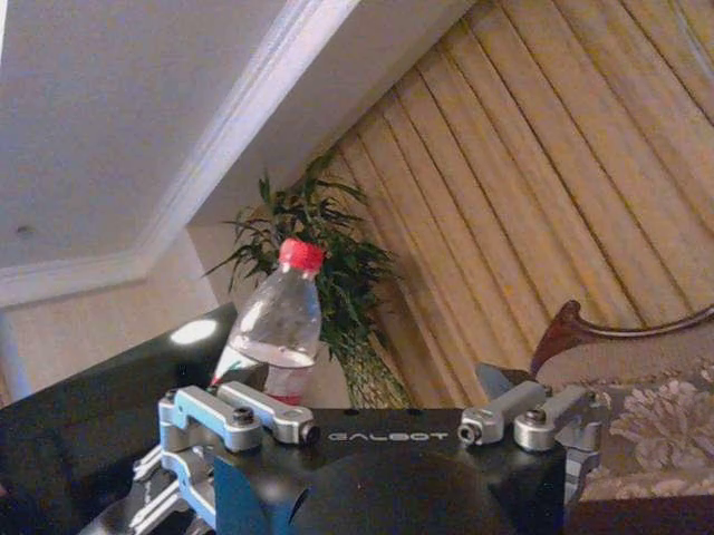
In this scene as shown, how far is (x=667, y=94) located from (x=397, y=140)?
1316 mm

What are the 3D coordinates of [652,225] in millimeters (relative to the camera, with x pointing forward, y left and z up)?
(1848, -1285, 191)

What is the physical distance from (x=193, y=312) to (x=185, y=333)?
510mm

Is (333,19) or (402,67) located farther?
(402,67)

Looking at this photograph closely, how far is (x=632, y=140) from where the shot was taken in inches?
72.03

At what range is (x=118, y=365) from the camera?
229.3 cm

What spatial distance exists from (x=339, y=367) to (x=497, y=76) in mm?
2104

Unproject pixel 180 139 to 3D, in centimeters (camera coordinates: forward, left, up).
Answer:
(232.1, 91.8, 69.9)

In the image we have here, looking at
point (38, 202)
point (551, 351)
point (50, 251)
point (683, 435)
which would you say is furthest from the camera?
point (50, 251)

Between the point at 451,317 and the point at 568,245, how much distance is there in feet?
2.54

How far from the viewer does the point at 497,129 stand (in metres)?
2.19

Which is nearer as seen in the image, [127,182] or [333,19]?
[333,19]

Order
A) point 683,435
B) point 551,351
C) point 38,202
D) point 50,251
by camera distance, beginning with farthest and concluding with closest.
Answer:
point 50,251 > point 38,202 > point 551,351 > point 683,435

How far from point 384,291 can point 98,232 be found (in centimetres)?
186.0

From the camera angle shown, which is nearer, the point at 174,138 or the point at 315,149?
the point at 174,138

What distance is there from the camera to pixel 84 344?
8.997ft

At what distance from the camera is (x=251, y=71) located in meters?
2.08

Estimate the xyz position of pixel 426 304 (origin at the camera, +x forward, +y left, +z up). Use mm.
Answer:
(2663, -457, -211)

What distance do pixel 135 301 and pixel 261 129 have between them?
1634 millimetres

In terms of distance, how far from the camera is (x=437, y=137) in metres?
2.41

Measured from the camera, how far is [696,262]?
5.835 feet

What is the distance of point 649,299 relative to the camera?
1910 millimetres

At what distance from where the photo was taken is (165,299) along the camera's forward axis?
123.83 inches
